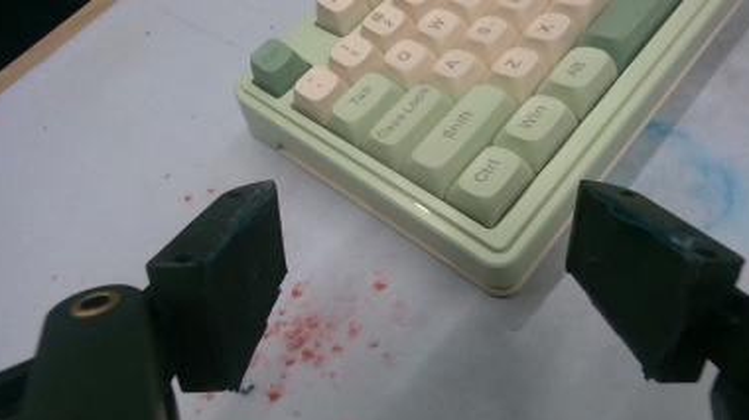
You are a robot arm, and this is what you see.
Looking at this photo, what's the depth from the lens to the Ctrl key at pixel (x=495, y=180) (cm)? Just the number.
12.3
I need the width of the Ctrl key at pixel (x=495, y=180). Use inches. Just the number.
0.9
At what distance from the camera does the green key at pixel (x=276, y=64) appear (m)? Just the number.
0.166
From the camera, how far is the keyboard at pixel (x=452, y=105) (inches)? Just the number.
5.7
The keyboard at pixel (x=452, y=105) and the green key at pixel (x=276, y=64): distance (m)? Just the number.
0.072
